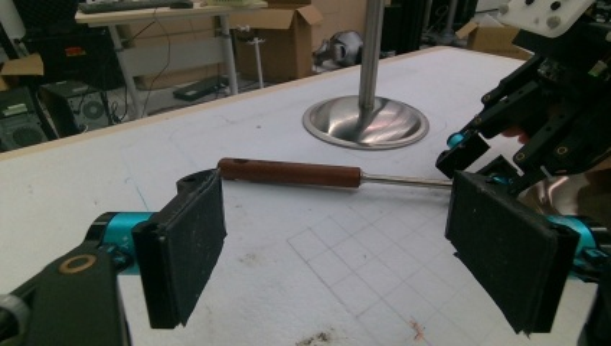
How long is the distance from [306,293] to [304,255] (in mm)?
28

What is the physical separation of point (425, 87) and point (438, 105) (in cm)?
7.3

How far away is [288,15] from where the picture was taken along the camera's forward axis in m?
2.04

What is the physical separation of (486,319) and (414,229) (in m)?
0.07

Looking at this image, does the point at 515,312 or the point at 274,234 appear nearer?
the point at 515,312

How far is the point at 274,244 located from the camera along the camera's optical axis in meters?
0.22

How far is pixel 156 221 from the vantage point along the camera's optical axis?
7.0cm

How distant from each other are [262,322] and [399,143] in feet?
0.74

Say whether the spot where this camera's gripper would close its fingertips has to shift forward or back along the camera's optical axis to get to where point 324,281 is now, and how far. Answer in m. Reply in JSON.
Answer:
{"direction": "forward", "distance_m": 0.078}

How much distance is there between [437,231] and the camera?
22.5 cm

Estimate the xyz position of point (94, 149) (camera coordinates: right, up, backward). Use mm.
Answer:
(-228, 26, -334)

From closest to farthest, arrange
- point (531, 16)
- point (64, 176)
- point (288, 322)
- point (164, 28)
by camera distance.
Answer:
point (288, 322), point (531, 16), point (64, 176), point (164, 28)

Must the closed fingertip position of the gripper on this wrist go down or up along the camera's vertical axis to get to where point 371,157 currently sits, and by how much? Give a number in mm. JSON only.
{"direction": "up", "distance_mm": 22}

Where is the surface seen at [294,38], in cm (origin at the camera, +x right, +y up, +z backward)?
(-7.6, 92.5, -214.1)

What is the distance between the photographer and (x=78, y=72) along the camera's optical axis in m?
2.26

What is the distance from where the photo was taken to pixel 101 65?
7.485 ft

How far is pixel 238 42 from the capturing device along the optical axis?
224.2 cm

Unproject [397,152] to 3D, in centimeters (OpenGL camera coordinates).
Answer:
(9.3, 2.1, -31.8)

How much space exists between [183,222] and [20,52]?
2923 mm

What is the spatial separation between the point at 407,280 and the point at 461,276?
0.04m

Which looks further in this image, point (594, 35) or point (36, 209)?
point (36, 209)

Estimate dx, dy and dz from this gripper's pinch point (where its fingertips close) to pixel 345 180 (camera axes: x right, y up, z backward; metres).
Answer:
(0.022, 0.001, -0.142)

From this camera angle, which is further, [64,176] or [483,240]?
[64,176]

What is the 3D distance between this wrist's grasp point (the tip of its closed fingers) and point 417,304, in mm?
108

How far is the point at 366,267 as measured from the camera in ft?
0.66

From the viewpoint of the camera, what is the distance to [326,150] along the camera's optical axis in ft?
1.06

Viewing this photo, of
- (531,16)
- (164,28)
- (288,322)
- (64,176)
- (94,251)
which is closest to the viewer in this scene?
(94,251)
